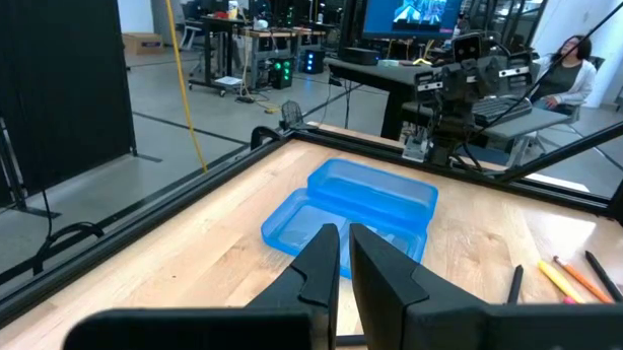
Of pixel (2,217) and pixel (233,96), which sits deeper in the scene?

pixel (233,96)

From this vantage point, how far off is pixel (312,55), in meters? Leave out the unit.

5.04

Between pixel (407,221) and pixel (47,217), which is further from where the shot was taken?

pixel (47,217)

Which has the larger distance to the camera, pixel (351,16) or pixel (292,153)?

pixel (351,16)

